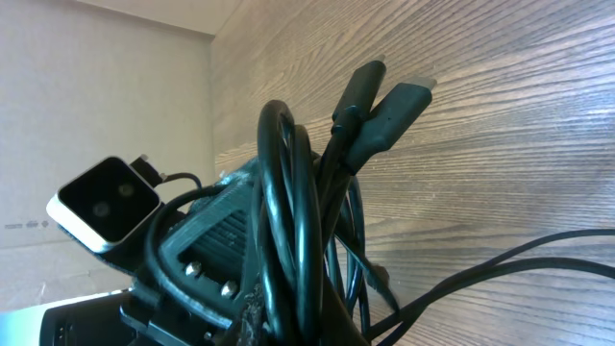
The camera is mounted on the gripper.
[INFO] the spot at pixel (576, 49) camera distance: 9.8 in
[INFO] the spot at pixel (46, 178) depth from viewpoint: 30.8 in
[INFO] camera-to-spot at pixel (597, 273) distance: 9.5 in
[INFO] depth to the spot at pixel (243, 51): 31.6 in
[INFO] the spot at pixel (204, 103) depth: 39.9 in
[INFO] camera depth of the spot at pixel (599, 189): 9.4 in
[INFO] the spot at pixel (204, 103)–the spot at pixel (576, 49) distance: 37.3 in
